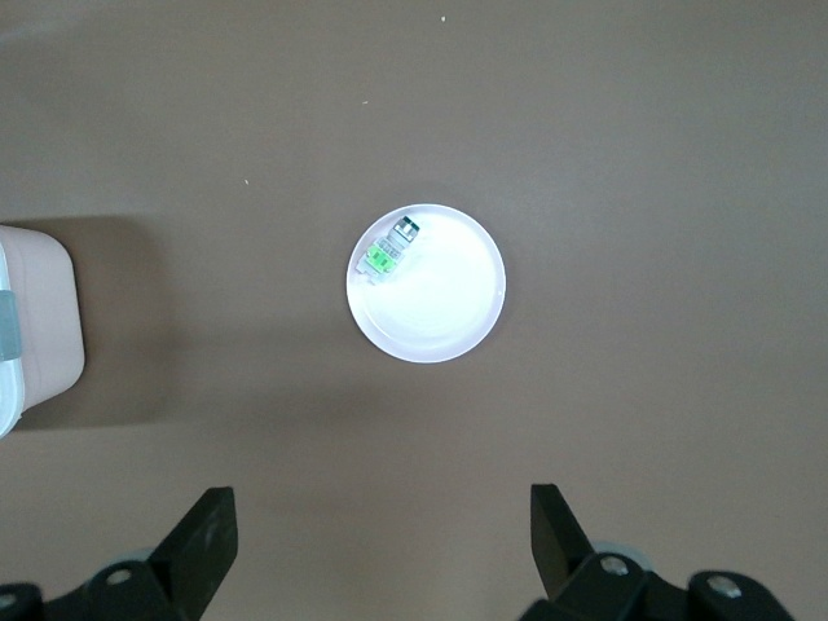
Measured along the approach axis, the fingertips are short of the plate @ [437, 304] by 43.7 cm.
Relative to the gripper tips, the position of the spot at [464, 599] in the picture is lower.
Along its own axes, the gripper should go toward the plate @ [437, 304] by 4.0 cm to the right and 1.9 cm up.
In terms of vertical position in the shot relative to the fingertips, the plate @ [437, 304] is further up.
